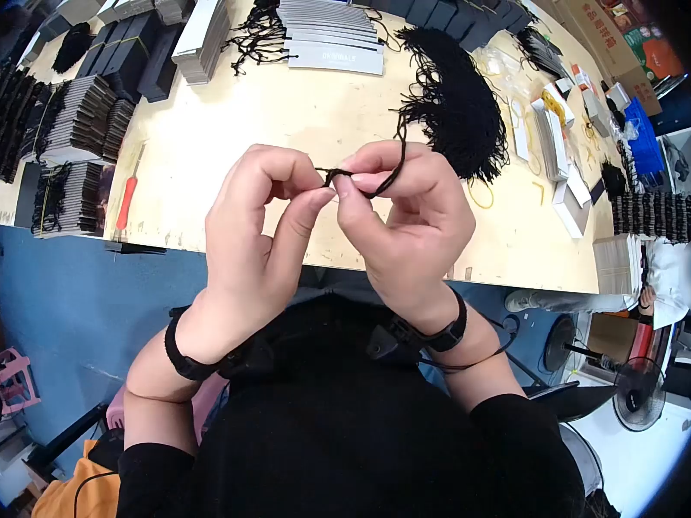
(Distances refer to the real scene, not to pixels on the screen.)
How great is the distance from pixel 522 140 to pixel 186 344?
0.533m

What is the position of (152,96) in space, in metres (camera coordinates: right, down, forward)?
(-0.244, -0.211, 0.226)

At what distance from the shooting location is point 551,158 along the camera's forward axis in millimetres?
342

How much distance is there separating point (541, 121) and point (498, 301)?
3.550ft

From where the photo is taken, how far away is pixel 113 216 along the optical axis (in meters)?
0.232

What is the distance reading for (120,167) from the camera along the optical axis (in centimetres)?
23.1

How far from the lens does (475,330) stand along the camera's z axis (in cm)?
26.7

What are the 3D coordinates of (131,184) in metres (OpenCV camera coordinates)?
(-0.259, -0.092, 0.236)

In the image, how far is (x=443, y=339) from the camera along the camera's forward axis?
0.735 feet

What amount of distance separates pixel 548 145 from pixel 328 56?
40.0cm

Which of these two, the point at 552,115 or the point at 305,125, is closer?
the point at 305,125

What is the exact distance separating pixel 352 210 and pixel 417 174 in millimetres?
38

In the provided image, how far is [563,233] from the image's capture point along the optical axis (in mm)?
373

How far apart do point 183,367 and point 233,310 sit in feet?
0.316

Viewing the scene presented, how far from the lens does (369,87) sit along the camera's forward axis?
295mm

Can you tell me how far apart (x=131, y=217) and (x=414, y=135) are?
1.199 feet

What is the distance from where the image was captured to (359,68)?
0.932 ft

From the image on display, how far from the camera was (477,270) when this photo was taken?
0.326 m

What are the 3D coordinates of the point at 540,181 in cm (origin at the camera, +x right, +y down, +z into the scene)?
(34.4, -13.4, 35.8)

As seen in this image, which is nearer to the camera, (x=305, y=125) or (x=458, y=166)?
(x=305, y=125)
